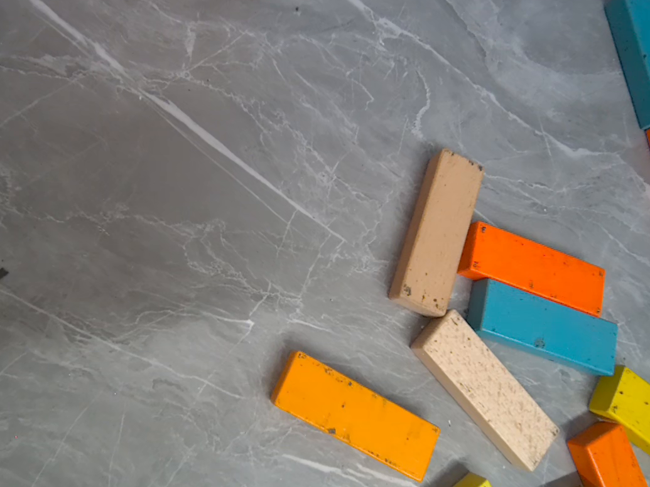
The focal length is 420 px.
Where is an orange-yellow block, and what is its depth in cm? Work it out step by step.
Location: (317, 395)
Opposite edges: (281, 375), (432, 455)
Apparent span = √((432 − 281)² + (455 − 375)²) = 171 px
Actual span ≈ 8.7 cm
Distance = focal length × actual span ÷ apparent span = 420 × 8.7 ÷ 171 = 21.4 cm
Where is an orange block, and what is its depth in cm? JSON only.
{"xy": [601, 452], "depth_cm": 23.8}
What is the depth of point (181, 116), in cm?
23.0
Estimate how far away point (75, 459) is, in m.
0.197
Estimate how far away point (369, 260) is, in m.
0.240
